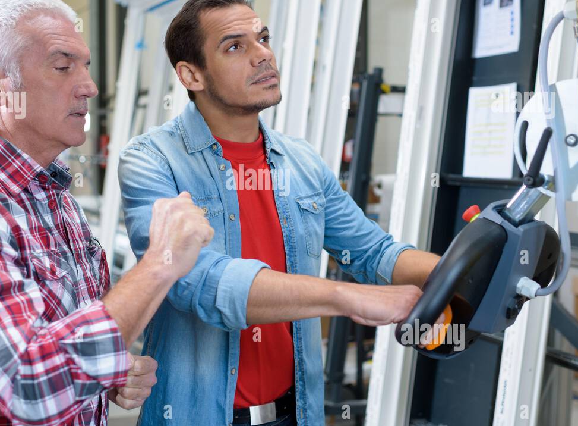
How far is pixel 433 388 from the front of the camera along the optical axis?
2.50 metres

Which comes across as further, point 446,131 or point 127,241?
point 127,241

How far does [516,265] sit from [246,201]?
662 millimetres

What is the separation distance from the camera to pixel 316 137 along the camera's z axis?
2.98 meters

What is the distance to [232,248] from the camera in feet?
4.55

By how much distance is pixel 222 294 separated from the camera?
44.3 inches

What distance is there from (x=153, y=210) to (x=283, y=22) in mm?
2950

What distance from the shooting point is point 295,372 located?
1.43 m

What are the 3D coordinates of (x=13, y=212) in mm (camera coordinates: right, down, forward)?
(-477, -1, 1056)

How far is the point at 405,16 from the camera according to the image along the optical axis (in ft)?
21.2

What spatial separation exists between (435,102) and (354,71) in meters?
3.23

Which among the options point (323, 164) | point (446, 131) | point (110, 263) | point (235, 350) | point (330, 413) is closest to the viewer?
point (235, 350)

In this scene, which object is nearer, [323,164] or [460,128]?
[323,164]

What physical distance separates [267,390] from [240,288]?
1.31 ft

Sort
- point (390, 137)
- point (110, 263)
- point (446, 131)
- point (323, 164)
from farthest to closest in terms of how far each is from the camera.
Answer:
point (390, 137) → point (110, 263) → point (446, 131) → point (323, 164)

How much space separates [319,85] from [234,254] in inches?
67.2

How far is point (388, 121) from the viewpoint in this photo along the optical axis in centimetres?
646

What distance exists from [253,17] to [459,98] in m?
1.13

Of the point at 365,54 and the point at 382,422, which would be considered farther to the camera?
the point at 365,54

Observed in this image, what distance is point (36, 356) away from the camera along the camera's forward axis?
869 mm

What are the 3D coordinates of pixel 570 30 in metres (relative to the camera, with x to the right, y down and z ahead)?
(0.84, -0.54, 1.89)

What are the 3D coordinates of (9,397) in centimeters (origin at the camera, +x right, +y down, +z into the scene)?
(-40, 26, 87)

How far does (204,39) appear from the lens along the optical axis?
4.99ft
